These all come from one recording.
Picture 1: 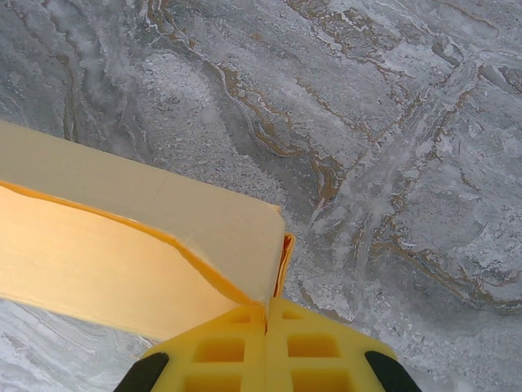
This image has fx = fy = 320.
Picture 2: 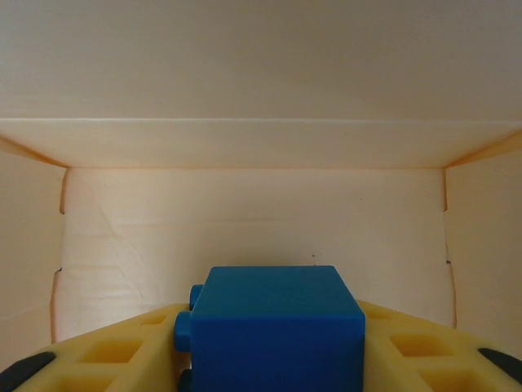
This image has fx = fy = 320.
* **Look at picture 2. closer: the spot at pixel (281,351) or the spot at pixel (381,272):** spot at pixel (281,351)
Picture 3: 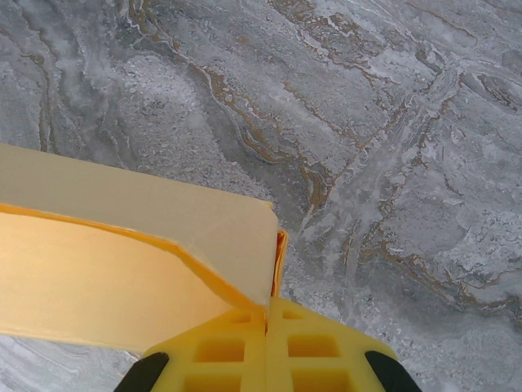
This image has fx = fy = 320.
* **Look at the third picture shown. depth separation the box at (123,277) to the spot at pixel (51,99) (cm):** 12.5
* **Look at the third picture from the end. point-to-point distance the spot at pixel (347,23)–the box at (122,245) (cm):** 24.6
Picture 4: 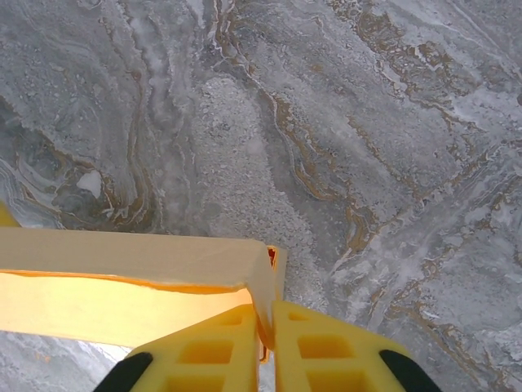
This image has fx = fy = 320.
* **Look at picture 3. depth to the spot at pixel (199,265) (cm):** 7.9
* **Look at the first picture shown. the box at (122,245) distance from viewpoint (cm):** 8.6
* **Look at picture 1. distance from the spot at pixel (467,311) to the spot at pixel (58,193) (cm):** 23.1
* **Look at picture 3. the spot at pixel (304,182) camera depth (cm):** 21.6
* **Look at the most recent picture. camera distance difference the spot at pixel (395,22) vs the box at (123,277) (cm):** 15.0
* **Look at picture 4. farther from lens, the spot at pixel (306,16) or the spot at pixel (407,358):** spot at pixel (306,16)
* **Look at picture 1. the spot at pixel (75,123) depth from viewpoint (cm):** 21.5
